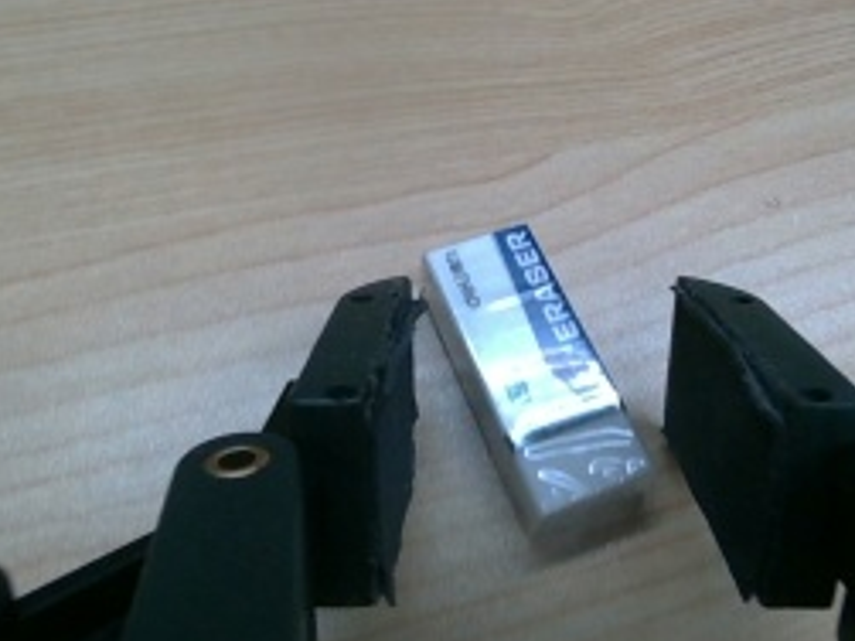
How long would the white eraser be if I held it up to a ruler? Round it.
It comes to about 5 centimetres.
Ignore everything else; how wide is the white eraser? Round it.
I'd say 2 centimetres.
